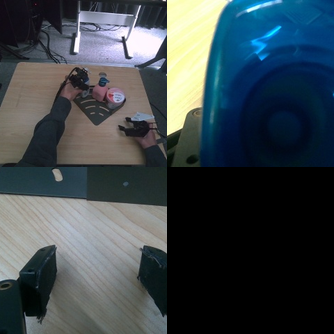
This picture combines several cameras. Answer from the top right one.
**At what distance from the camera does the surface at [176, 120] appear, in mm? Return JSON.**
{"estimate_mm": 195}

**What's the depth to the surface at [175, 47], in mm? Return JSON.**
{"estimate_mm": 229}

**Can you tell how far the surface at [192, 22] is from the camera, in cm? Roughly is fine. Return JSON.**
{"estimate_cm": 24}

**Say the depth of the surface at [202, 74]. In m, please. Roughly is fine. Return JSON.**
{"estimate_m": 0.21}

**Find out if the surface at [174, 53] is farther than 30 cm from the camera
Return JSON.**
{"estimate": false}

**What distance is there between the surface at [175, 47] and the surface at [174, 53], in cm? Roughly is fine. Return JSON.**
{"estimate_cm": 1}

